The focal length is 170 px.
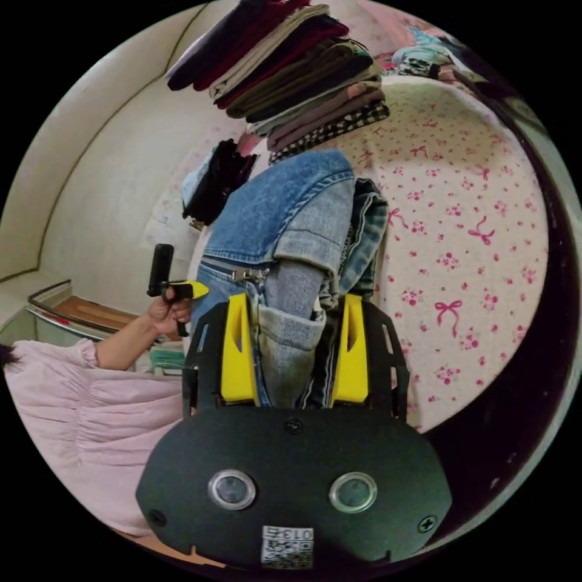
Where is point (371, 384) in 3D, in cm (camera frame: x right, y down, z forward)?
(3.4, 3.7, 6.2)

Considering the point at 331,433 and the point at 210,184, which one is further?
the point at 210,184

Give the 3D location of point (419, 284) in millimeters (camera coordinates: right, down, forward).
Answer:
(147, -14, 164)

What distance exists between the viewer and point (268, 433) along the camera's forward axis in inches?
1.68

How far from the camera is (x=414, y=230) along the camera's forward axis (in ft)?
0.581

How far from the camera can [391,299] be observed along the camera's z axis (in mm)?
184

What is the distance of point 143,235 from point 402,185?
2.891m

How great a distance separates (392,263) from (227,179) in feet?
2.735

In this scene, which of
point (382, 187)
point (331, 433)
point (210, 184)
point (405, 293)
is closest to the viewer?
point (331, 433)

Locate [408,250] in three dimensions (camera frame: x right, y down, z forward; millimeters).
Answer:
(147, -57, 180)

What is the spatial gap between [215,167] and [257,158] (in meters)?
0.278

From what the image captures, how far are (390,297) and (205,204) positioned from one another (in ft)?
3.253

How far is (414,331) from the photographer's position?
0.157 metres

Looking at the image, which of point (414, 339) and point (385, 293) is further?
point (385, 293)

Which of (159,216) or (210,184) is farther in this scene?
(159,216)

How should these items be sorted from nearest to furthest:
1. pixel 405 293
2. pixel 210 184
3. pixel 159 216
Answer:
pixel 405 293 → pixel 210 184 → pixel 159 216

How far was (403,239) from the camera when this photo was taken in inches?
7.35

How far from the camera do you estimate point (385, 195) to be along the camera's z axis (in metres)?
0.216

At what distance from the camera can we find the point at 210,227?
96.4 centimetres

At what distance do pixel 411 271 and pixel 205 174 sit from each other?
904mm

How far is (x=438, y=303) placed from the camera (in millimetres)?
144

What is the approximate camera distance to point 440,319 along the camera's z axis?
139mm

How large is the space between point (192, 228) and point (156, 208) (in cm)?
65.1
